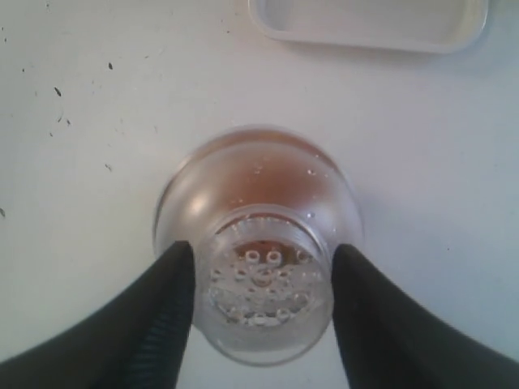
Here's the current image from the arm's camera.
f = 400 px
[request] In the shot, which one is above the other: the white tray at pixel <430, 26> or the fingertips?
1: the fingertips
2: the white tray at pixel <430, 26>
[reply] 2: the white tray at pixel <430, 26>
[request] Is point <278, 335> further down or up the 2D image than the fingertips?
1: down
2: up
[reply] 1: down
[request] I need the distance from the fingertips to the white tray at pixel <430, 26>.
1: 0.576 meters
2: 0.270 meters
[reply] 2: 0.270 meters
